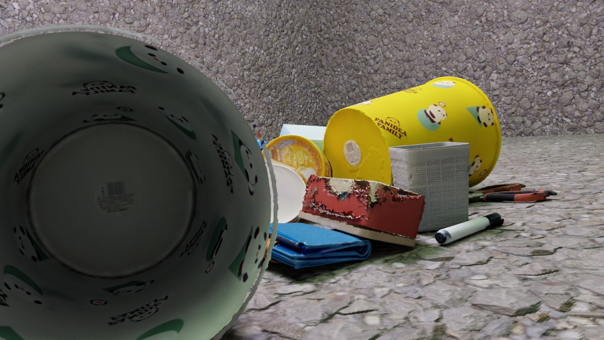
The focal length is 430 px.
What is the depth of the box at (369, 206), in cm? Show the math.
Opposite edges: (305, 193), (420, 222)
Actual span ≈ 15.5 cm
Apparent span = √((420 − 305)² + (222 − 193)²) = 119 px
Distance from the camera = focal length × actual span ÷ apparent span = 430 × 15.5 ÷ 119 = 56.0 cm
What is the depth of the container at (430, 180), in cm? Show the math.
Opposite edges: (427, 143), (427, 231)
Actual span ≈ 12.4 cm
Apparent span = 231 − 143 = 88 px
Distance from the camera = focal length × actual span ÷ apparent span = 430 × 12.4 ÷ 88 = 60.6 cm
